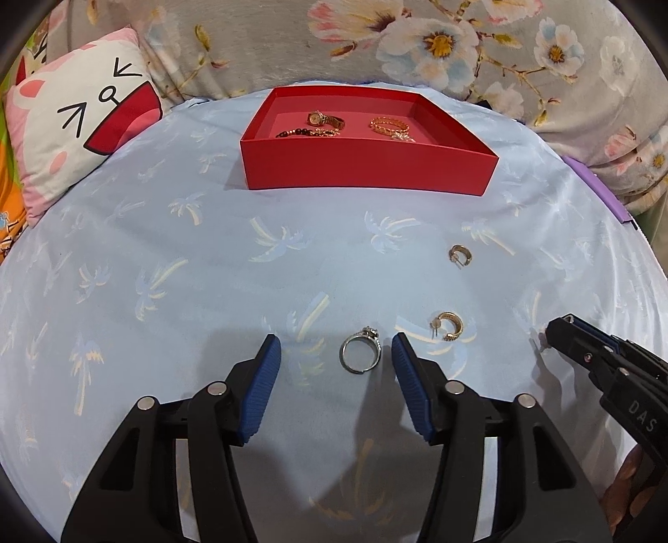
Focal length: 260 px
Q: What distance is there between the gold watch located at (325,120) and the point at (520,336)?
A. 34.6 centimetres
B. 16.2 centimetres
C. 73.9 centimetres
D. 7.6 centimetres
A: A
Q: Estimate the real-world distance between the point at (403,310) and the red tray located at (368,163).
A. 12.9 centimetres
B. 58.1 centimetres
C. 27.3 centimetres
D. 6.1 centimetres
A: A
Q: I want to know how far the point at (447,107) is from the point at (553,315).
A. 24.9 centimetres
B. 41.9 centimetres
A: B
